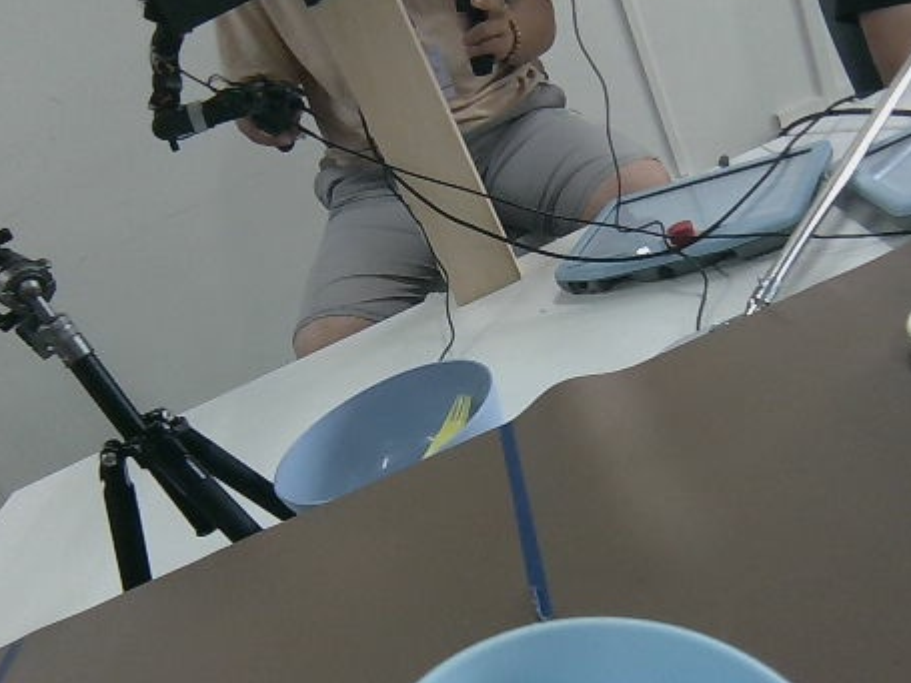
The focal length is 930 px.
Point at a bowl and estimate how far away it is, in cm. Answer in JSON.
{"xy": [373, 435], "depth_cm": 81.9}
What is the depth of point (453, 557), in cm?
54.1
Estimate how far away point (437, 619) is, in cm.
49.8
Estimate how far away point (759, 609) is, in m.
0.407
